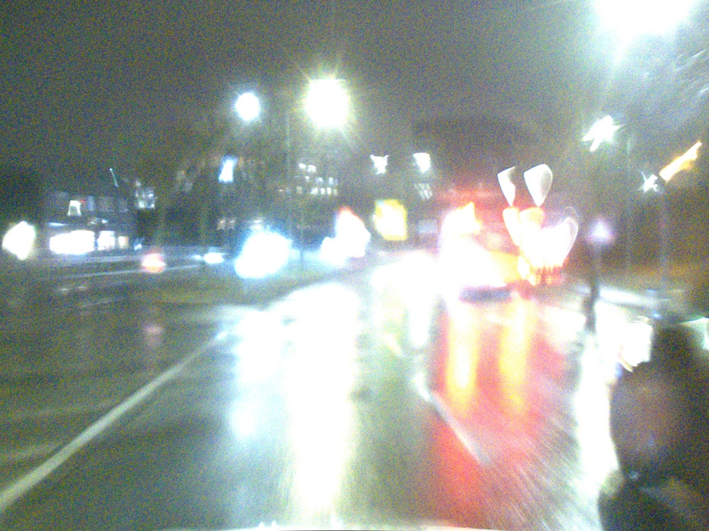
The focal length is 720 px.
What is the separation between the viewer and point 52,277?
4532cm

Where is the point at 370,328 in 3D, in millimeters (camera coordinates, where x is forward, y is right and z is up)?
(77130, 1698, -6483)

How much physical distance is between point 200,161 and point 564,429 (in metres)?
20.5

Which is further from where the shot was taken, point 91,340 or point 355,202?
point 355,202

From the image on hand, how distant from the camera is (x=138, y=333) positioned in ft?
80.7

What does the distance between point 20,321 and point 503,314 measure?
18.6 meters

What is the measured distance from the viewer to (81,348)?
1105cm

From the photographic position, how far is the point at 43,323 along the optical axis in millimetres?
14469

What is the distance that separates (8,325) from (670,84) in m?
15.0

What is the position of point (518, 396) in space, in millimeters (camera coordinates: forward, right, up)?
(8048, 1824, -1394)

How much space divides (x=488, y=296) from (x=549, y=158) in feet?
18.6

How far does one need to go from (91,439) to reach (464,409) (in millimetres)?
3595

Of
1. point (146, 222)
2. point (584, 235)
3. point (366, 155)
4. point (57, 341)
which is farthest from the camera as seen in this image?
point (366, 155)

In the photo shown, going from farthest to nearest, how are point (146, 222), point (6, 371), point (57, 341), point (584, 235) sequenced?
point (146, 222) > point (584, 235) > point (57, 341) > point (6, 371)

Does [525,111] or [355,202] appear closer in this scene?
[525,111]

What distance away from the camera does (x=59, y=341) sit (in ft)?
38.3

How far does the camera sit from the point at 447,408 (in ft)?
23.9

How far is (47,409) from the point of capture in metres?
6.89

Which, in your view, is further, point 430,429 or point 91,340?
point 91,340

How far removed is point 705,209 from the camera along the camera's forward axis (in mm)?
41048

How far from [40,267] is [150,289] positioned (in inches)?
961

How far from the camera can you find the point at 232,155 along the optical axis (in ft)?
79.8

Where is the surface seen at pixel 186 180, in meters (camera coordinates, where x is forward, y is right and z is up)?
(24.18, -5.73, 2.76)
